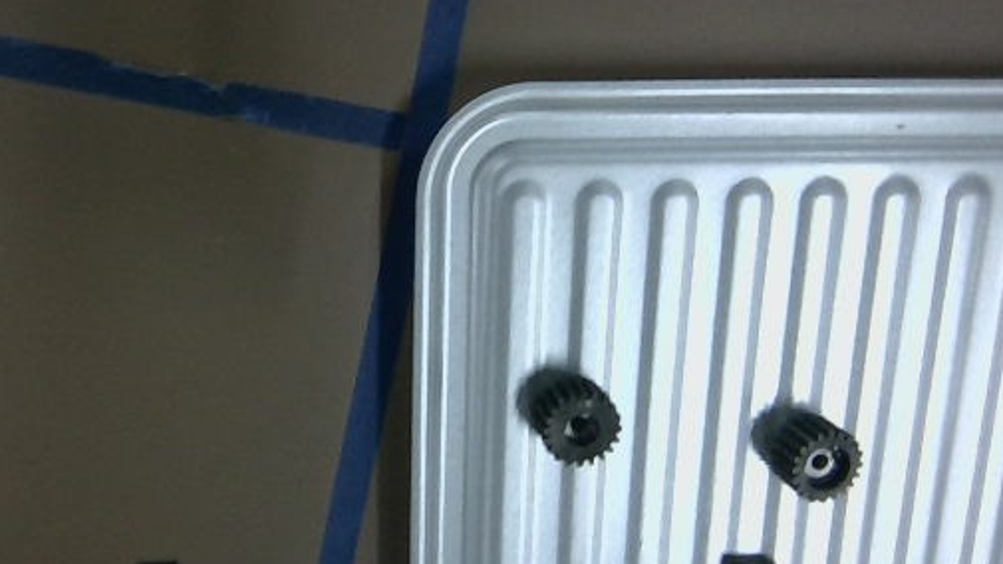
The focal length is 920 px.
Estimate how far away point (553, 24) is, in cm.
23.2
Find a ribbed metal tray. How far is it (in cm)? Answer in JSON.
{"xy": [719, 249], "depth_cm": 24.5}
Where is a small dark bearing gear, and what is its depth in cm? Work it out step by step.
Pixel: (817, 457)
Opposite edges: (781, 480), (827, 420)
Size in the image = sqrt((827 - 781)^2 + (480 - 420)^2) = 76 px
True size ≈ 2.1 cm
Depth = focal length * true size / size in the image = 920 * 2.1 / 76 = 25.4 cm
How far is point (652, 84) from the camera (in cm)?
22.3
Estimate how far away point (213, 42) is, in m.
0.228
